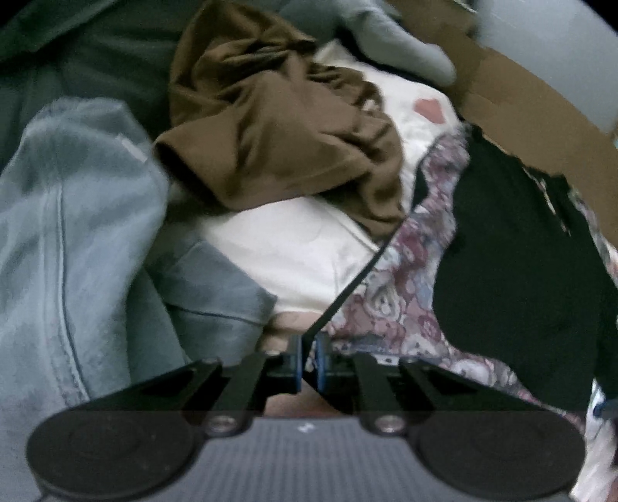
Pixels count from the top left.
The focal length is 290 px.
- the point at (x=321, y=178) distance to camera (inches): 9.6
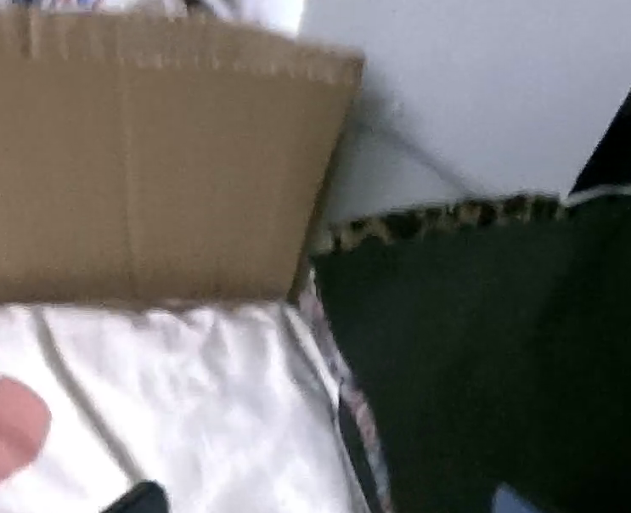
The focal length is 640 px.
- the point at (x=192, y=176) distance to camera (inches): 13.2
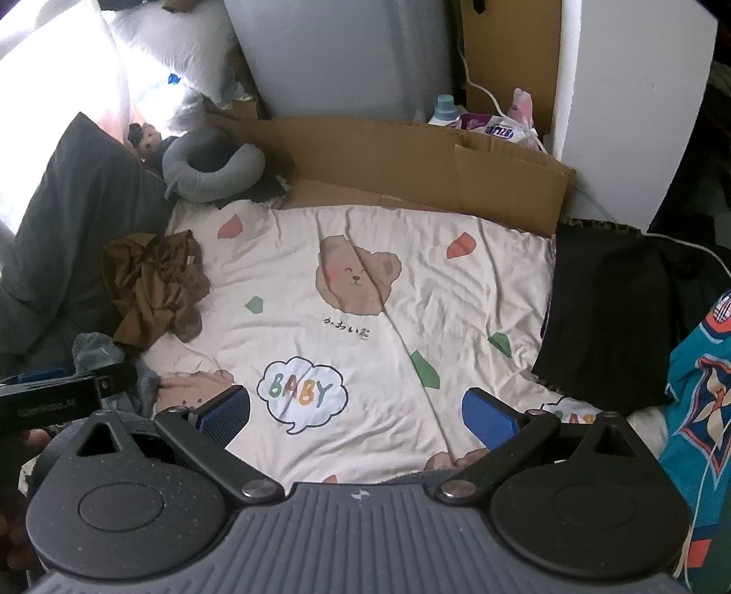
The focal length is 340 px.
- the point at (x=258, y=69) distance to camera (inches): 27.0
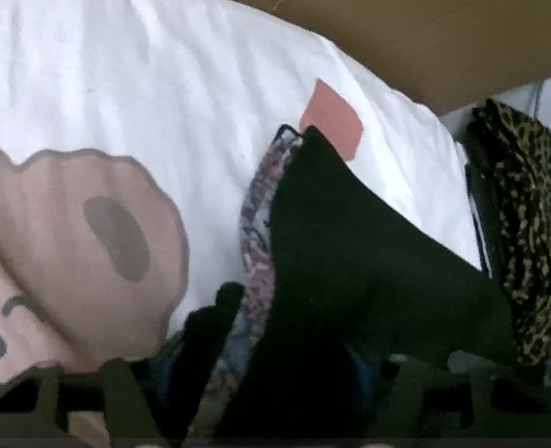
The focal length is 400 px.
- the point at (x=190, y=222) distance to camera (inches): 6.7
